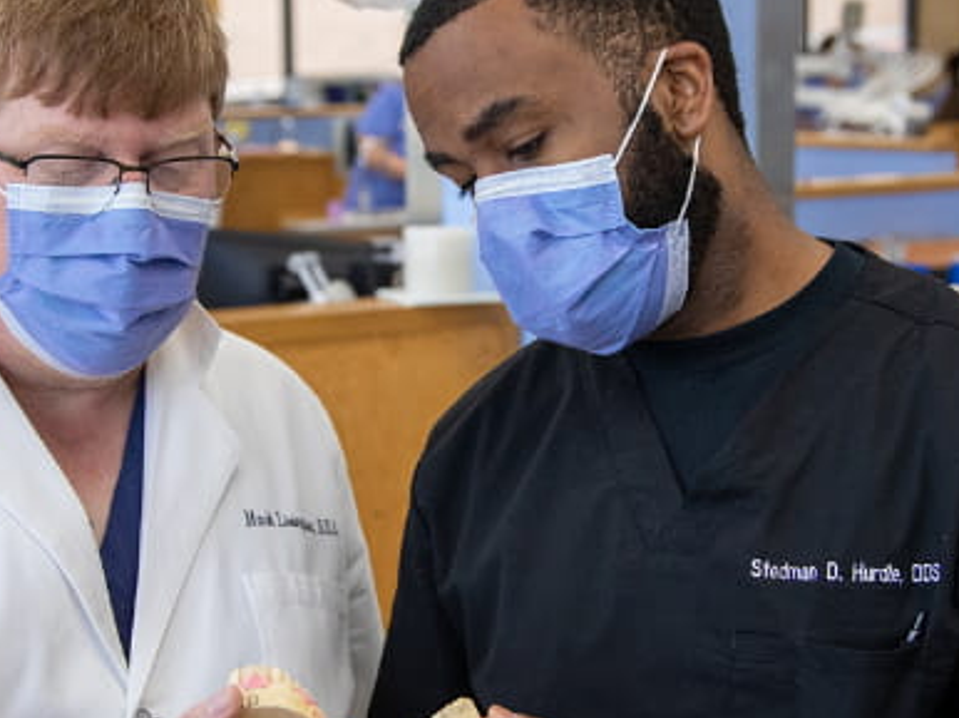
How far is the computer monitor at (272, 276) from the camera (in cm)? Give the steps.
Opposite edges: (202, 269), (398, 269)
Actual size ≈ 37.7 cm
Size in the image = 398 - 202 = 196 px
Focal length ≈ 1930 px
Distance from the camera = focal length × actual size / size in the image = 1930 × 37.7 / 196 = 371.2 cm
